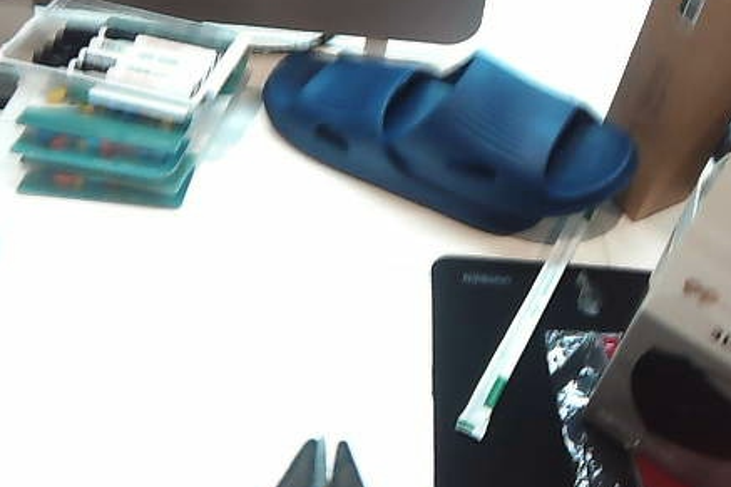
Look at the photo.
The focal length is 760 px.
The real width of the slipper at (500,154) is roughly 13 centimetres.
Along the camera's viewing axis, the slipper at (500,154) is 56 centimetres out.
